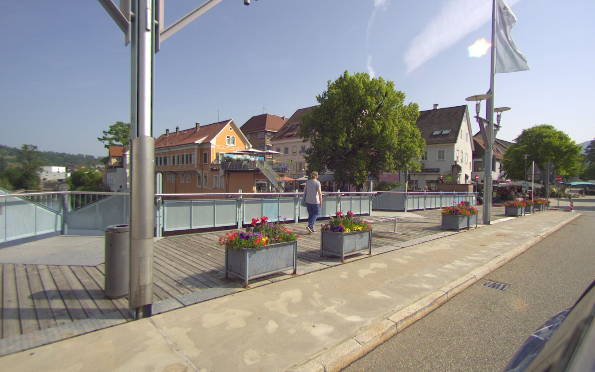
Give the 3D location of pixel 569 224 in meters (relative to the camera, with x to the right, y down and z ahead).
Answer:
(11.47, 1.67, 12.79)

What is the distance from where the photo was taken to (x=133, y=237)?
279 inches

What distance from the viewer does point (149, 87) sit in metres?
3.10

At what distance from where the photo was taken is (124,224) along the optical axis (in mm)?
7249

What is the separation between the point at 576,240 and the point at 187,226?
10814mm

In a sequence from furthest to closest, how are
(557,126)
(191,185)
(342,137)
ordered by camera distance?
1. (191,185)
2. (557,126)
3. (342,137)

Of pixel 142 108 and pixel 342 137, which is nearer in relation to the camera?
pixel 142 108

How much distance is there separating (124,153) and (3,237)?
8043cm

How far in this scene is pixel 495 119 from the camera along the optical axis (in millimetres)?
11513

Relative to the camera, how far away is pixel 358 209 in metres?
12.8

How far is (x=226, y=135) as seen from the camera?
5186 centimetres

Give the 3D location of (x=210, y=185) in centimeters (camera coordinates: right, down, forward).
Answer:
(-1341, 48, 4970)

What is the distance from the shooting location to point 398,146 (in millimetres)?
28673

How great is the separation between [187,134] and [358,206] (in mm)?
53096

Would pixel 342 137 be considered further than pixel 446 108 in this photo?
No

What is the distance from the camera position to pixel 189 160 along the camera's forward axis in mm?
51741

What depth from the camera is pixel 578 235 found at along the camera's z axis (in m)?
9.96

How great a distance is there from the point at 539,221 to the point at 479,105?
5921 millimetres

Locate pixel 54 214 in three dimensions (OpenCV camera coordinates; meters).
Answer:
(-5.45, 0.71, 7.03)

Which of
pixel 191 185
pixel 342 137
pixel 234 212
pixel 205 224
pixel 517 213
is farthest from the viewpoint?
pixel 191 185

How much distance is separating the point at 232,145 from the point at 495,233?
47.2m

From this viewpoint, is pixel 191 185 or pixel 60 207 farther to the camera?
pixel 191 185

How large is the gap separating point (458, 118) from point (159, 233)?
1805 inches
